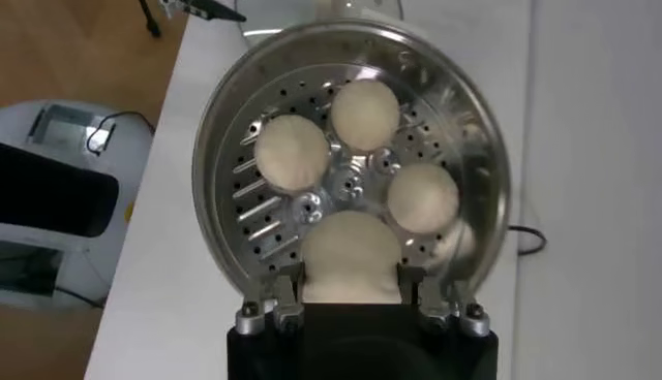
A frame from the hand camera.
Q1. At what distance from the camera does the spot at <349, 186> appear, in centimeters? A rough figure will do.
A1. 37

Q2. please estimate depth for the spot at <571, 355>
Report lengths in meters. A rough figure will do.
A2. 0.52

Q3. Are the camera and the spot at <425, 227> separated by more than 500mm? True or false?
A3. false

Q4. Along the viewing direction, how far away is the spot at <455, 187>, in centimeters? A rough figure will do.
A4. 34

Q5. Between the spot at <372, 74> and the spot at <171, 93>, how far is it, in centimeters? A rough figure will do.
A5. 31

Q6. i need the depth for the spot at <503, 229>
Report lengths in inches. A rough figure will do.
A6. 12

